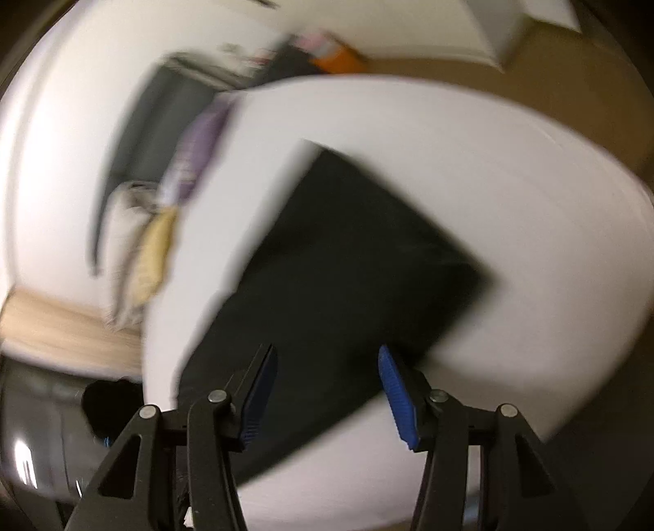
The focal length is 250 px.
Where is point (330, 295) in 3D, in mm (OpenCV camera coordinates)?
(2, 10, 183)

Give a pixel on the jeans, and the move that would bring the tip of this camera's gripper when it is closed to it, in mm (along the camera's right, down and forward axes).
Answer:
(347, 261), offset (13, -51, 50)

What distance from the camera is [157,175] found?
1.625 metres

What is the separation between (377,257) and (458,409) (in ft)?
0.369

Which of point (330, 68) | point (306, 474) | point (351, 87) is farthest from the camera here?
point (330, 68)

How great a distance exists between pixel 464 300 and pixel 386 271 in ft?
0.171

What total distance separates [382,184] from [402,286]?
0.291ft

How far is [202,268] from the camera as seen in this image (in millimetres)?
491

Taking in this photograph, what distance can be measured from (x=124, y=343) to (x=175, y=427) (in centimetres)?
324.2

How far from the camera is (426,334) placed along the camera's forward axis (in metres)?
0.132

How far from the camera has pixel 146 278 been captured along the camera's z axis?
101.4 cm

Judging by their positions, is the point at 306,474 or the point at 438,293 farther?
the point at 306,474

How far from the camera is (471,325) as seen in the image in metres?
0.117

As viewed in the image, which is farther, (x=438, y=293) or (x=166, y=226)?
(x=166, y=226)

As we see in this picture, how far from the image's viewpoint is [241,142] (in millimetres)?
563

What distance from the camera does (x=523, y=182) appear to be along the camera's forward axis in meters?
0.106

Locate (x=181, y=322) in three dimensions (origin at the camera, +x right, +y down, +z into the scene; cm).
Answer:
(-36.3, 10.1, 54.8)

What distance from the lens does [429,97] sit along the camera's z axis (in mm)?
167
